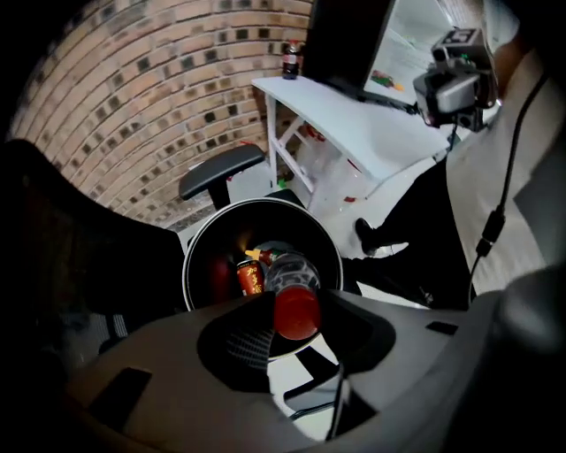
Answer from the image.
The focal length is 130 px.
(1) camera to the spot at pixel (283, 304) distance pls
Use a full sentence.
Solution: Seen from the camera, the spot at pixel (283, 304) lies at a depth of 7.8 centimeters.
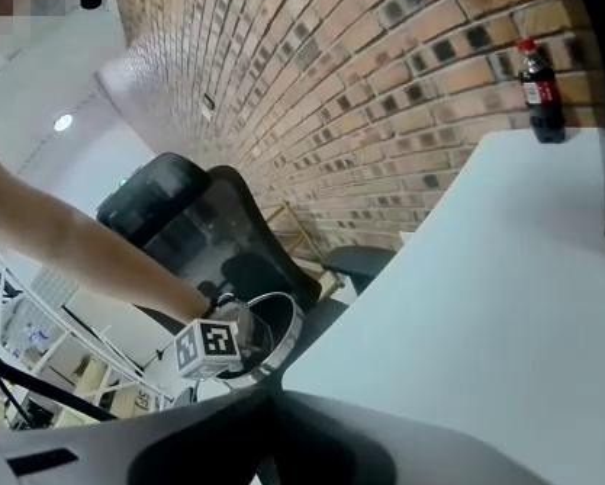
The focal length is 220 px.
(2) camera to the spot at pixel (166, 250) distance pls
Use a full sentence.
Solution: Seen from the camera, the spot at pixel (166, 250) lies at a depth of 54.3 centimeters.
